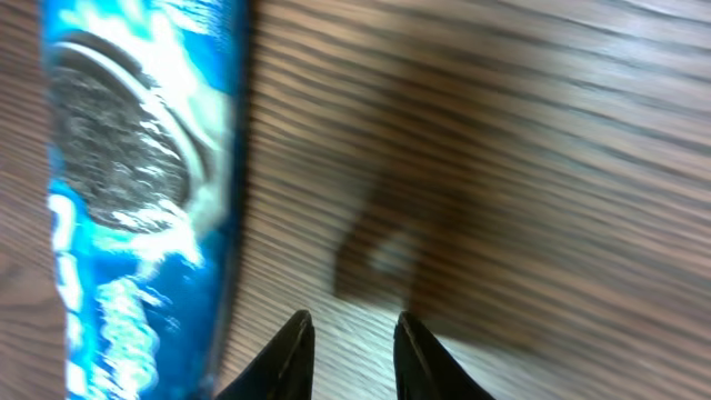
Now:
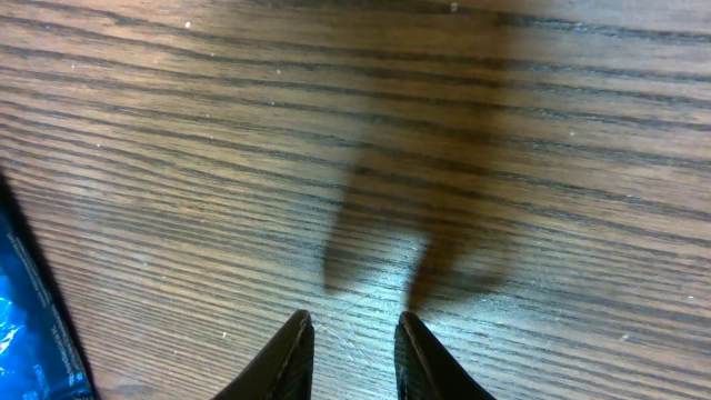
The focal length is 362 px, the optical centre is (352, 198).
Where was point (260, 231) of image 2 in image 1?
[595, 239]
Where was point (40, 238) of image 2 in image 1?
[251, 199]
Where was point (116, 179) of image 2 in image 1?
[411, 143]
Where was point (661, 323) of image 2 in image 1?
out of view
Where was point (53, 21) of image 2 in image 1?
out of view
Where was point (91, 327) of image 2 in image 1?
[255, 320]
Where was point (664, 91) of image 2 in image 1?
out of view
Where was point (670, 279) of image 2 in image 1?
out of view
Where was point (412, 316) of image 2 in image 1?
on the gripper
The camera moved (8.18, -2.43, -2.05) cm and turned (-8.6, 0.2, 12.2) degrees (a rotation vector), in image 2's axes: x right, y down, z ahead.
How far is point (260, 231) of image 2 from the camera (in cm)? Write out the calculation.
In image 1: (595, 239)
Lens distortion: small
Without the rotation = (595, 239) rotated by (8.6, -0.2, -12.2) degrees = (592, 133)
Shift in x = 592 - 260 = 332 px
Pixels from centre = 592 - 352 = 240 px
Depth = (focal length * move right - pixels from centre * move ahead) / shift = (362 * 8.18 - 240 * (-2.05)) / 332 = (2961.16 - (-492)) / 332 = 3453.16 / 332 = 10.4 cm
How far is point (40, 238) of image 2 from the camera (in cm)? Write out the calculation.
In image 1: (251, 199)
Lens distortion: small
Without the rotation = (251, 199) rotated by (8.6, -0.2, -12.2) degrees = (246, 166)
Shift in x = 246 - 40 = 206 px
Pixels from centre = 246 - 352 = -106 px
Depth = (focal length * move right - pixels from centre * move ahead) / shift = (362 * 8.18 - (-106) * (-2.05)) / 206 = (2961.16 - 217.3) / 206 = 2743.86 / 206 = 13.3 cm
